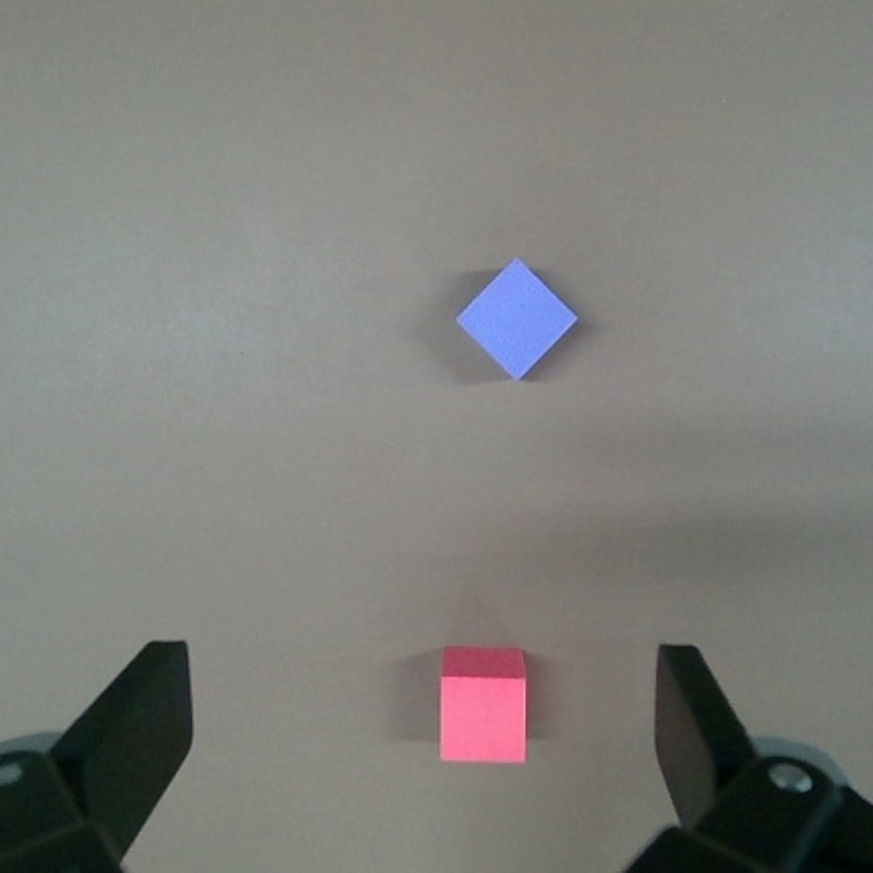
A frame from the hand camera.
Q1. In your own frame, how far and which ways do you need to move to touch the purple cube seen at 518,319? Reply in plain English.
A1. The move is 4.1 centimeters to the right, 7.7 centimeters up and 39.2 centimeters forward.

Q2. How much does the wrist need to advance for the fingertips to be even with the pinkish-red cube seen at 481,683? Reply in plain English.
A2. 37.7 centimeters or so.

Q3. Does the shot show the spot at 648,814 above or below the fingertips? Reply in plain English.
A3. The spot at 648,814 appears below the fingertips in the shot.

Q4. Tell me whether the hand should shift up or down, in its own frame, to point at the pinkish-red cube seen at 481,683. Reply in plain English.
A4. For pointing at the pinkish-red cube seen at 481,683, the required vertical shift in the gripper's frame is down.

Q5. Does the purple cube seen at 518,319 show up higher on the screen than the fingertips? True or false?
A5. True.

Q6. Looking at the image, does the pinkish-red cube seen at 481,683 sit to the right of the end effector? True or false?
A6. True

